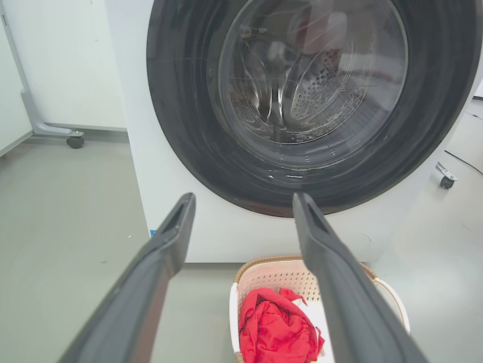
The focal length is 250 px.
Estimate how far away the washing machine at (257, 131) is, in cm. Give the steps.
Actual size ~ 56.0 cm
Edge pixels: (128, 131), (450, 131)
Apparent size = 450 - 128 = 322 px
Distance = focal length * actual size / apparent size = 250 * 56.0 / 322 = 43.5 cm
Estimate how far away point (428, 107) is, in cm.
39.3
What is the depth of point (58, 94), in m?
1.083
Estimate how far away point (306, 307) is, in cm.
56.5
